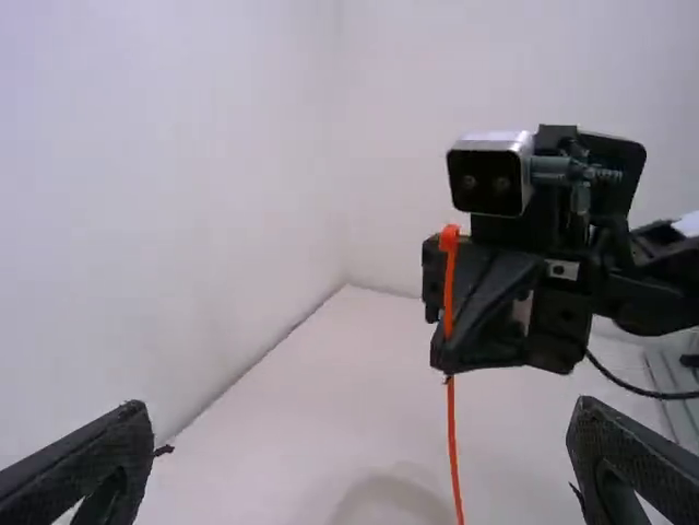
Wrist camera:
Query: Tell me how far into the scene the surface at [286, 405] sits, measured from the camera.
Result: Roughly 0.684 m from the viewpoint.
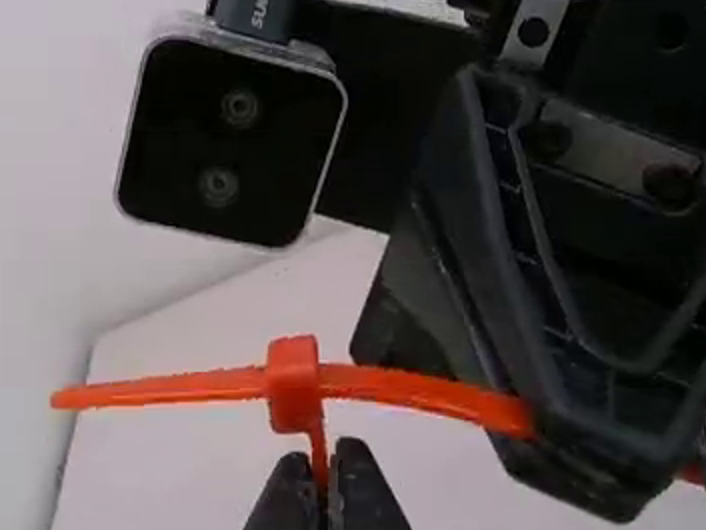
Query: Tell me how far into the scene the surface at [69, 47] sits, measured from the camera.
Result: Roughly 0.827 m from the viewpoint.
